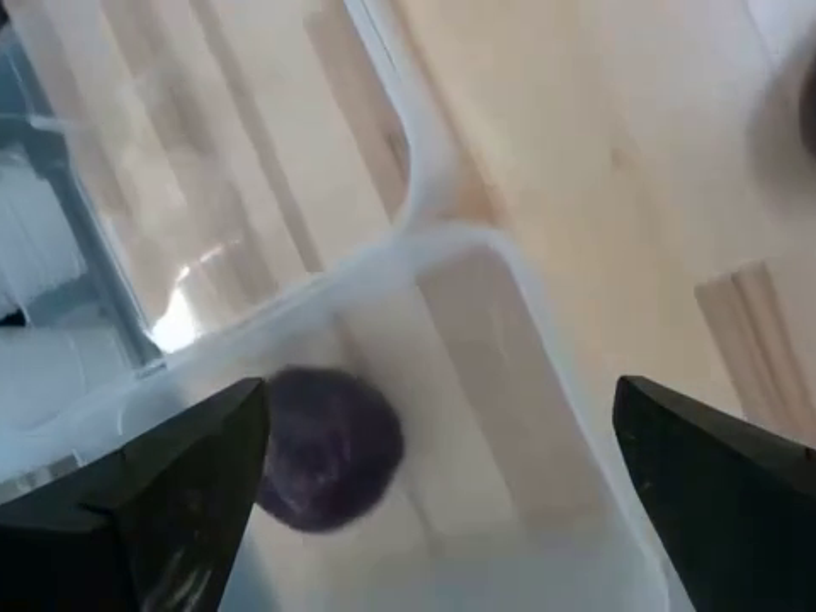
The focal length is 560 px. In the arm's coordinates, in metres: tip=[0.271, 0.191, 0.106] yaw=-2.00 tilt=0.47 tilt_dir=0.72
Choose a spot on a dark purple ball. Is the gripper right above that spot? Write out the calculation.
Dark purple ball: at (337, 432)
Where the gripper would land: (541, 316)
Gap right in the image ~ -0.059 m
Gap up in the image ~ -0.038 m
Image right, in the arm's axes = (cos(yaw), sin(yaw)) = (cos(-2.00), sin(-2.00)) = (-0.416, -0.909)
Image up, in the arm's axes = (-sin(yaw), cos(yaw)) = (0.909, -0.416)
Move = gap right * image right + gap up * image up = -0.059 * (-0.416, -0.909) + (-0.038) * (0.909, -0.416) = (-0.010, 0.069) m
Goal = tip + move = (0.271, 0.191) + (-0.010, 0.069) = (0.261, 0.260) m
Distance to move = sqrt((-0.010)**2 + 0.069**2) = 0.070 m
Lined up (within 0.02 m)? 0.070 >= 0.02, so no
